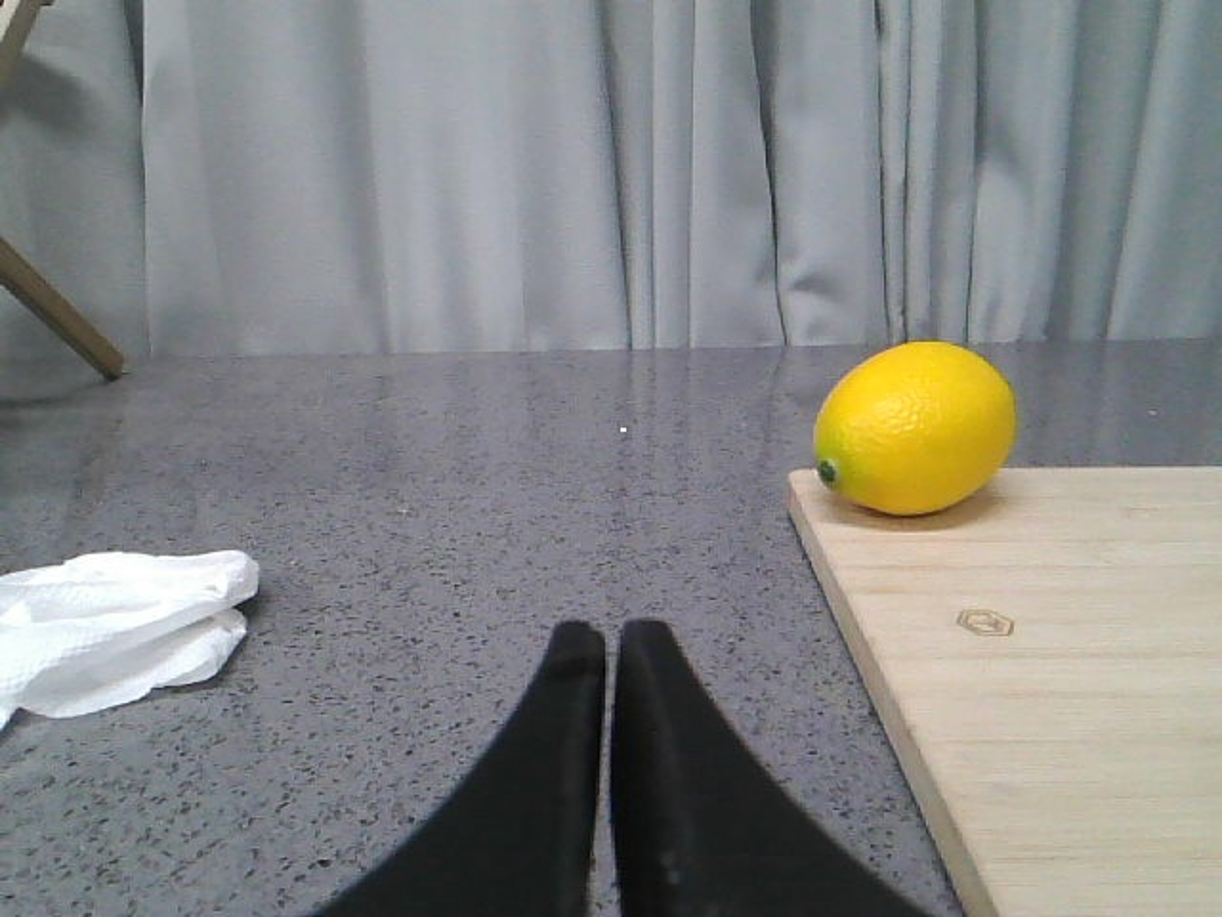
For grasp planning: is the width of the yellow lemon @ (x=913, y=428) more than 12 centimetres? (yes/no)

No.

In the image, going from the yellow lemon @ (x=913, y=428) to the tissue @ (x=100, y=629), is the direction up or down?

Down.

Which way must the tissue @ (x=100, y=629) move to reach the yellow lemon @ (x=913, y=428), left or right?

Right.

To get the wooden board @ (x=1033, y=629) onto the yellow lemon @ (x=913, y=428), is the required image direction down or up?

Up.

